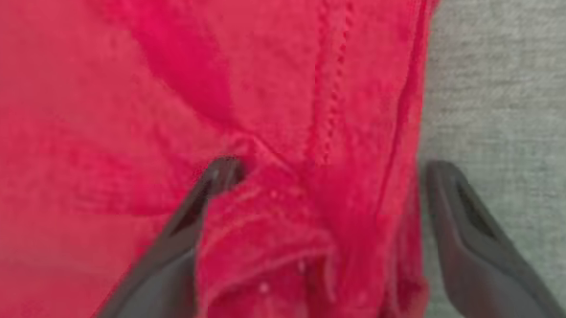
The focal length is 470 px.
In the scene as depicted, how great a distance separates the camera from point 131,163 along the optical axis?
0.11 metres

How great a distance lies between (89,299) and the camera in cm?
12.4

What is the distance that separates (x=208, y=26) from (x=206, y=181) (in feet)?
0.10

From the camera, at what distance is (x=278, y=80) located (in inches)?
3.69

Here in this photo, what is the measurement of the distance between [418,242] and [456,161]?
0.71 inches

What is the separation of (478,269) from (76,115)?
9.2 cm

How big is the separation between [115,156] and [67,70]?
0.02 meters

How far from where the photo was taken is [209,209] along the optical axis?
87 mm

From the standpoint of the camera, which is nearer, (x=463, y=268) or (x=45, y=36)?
(x=463, y=268)

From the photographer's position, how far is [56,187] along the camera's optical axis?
0.383 ft

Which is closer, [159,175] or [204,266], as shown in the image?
[204,266]

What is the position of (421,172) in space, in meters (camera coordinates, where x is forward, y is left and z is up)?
(0.093, -0.028, -0.003)

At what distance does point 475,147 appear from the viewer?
0.09 m

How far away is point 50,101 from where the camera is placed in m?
0.11

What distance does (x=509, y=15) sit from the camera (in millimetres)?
84

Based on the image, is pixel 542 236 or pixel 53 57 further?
pixel 53 57

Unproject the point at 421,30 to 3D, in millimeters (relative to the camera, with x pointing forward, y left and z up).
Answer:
(83, -25, 23)

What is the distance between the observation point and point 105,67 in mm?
106

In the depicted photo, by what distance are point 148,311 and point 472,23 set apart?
2.96 inches

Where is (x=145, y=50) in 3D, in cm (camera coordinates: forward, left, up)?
(10.3, 3.0, 2.4)
